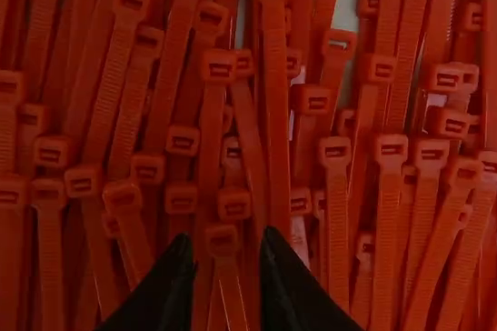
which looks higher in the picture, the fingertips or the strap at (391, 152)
The strap at (391, 152).

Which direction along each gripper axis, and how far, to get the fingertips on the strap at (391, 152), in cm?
Right: 4.6 cm; up: 2.1 cm; forward: 1.6 cm.

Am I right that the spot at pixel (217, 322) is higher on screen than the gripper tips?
No.

